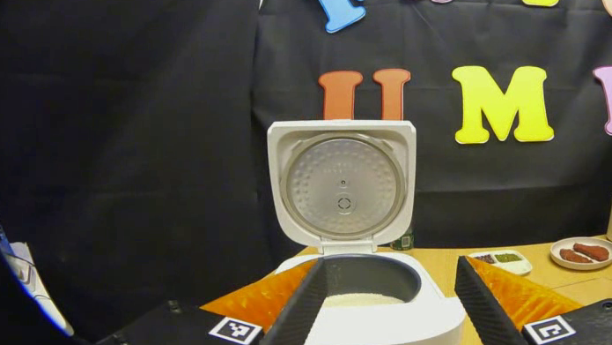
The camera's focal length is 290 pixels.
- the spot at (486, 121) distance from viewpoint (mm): 701
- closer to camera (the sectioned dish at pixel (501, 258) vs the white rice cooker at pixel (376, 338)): white rice cooker
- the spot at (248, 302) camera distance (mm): 110
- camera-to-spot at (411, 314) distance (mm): 218
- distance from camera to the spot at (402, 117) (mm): 806
